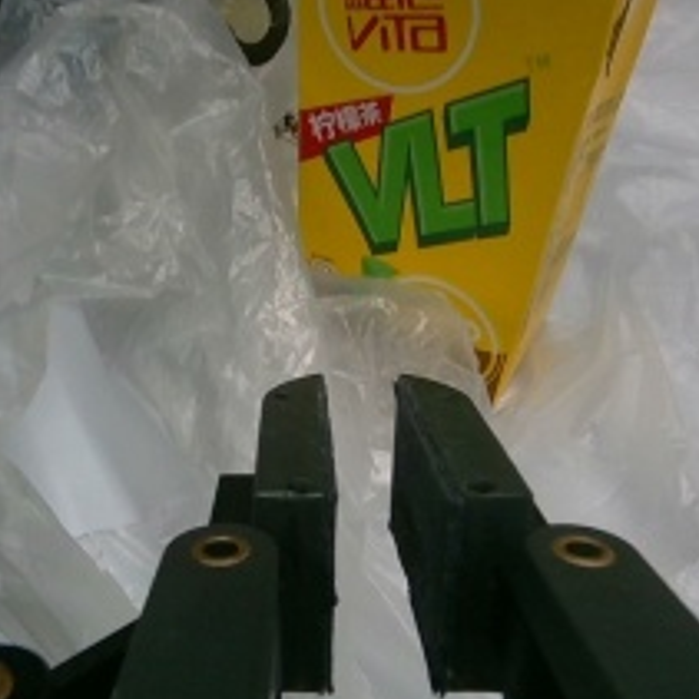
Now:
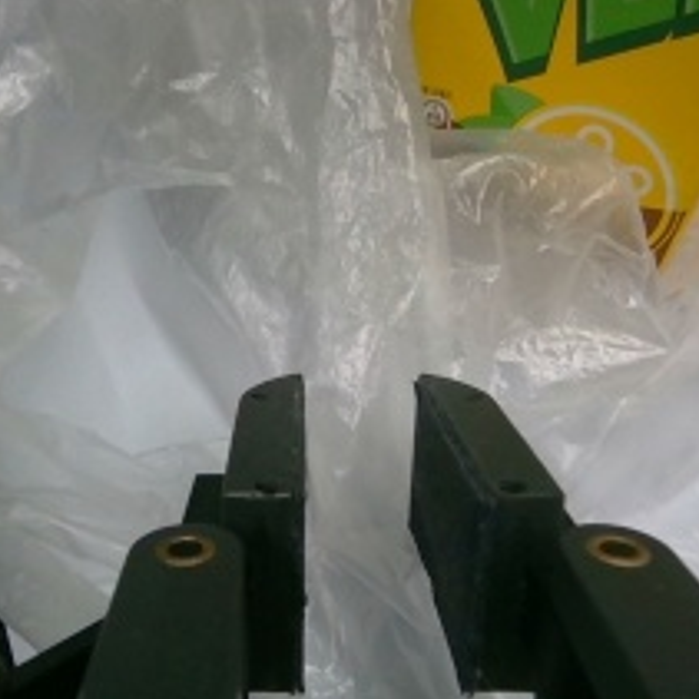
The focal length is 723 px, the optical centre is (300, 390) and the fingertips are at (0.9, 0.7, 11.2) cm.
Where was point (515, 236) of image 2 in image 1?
[382, 355]
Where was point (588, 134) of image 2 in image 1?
[431, 294]
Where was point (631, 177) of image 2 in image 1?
[465, 326]
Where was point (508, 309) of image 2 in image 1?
[378, 410]
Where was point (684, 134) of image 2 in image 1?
[496, 302]
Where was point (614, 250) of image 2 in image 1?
[455, 370]
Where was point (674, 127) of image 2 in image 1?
[489, 297]
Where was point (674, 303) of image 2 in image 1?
[504, 417]
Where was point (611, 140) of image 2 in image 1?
[448, 302]
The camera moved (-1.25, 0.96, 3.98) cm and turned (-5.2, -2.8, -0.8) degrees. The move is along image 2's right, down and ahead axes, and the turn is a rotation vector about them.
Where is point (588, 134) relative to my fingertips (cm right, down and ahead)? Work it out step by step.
In image 1: (431, 294)
Lens distortion: small
Without the rotation = (431, 294) rotated by (5.2, 2.8, 0.8) degrees = (472, 227)
Disparity in x = 472 - 588 = -116 px
Pixels from centre = 472 - 300 = 172 px
Depth = (focal length * move right - pixels from centre * move ahead) / disparity = (723 * (-1.25) - 172 * 3.98) / (-116) = (-903.75 - 684.56) / (-116) = -1588.31 / (-116) = 13.7 cm
Right of the camera = (x - centre x) * depth / focal length = (588 - 300) * 13.7 / 723 = 5.5 cm
Down from the camera = (y - centre y) * depth / focal length = (134 - 390) * 13.7 / 723 = -4.9 cm
From the fingertips = (right, down, depth) - fingertips = (5.5, -4.9, 13.7) - (0.9, 0.7, 11.2) = (4.6, -5.6, 2.5) cm
Would the fingertips close on that exact spot? no
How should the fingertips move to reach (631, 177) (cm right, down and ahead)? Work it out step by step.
In image 1: (465, 326)
Lens distortion: small
Without the rotation = (465, 326) rotated by (5.2, 2.8, 0.8) degrees = (506, 261)
Disparity in x = 506 - 631 = -125 px
Pixels from centre = 506 - 300 = 206 px
Depth = (focal length * move right - pixels from centre * move ahead) / disparity = (723 * (-1.25) - 206 * 3.98) / (-125) = (-903.75 - 819.88) / (-125) = -1723.63 / (-125) = 13.8 cm
Right of the camera = (x - centre x) * depth / focal length = (631 - 300) * 13.8 / 723 = 6.3 cm
Down from the camera = (y - centre y) * depth / focal length = (177 - 390) * 13.8 / 723 = -4.1 cm
From the fingertips = (right, down, depth) - fingertips = (6.3, -4.1, 13.8) - (0.9, 0.7, 11.2) = (5.4, -4.8, 2.6) cm
Would the fingertips close on that exact spot? no
